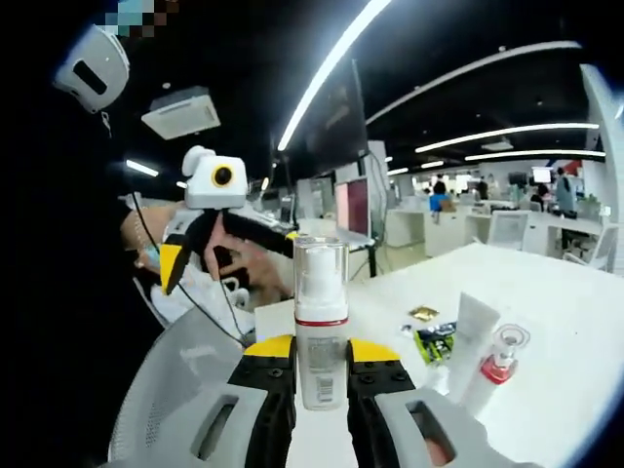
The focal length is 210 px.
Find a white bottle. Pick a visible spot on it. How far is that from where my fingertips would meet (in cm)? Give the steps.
Where the fingertips would meet: pixel (341, 325), depth ≈ 12.8 cm
White bottle: pixel (322, 312), depth ≈ 9.5 cm
Ahead = object depth - fingertip depth = 9.5 - 12.8 = -3.3 cm
Right of the fingertips ≈ -1.2 cm
Down from the fingertips ≈ -2.1 cm
Distance = sqrt(ahead^2 + right^2 + down^2) = sqrt((-3.3)^2 + (-1.2)^2 + (-2.1)^2) = 4.1 cm
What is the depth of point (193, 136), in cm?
294.2
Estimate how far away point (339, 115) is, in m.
0.645
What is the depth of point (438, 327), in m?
0.385
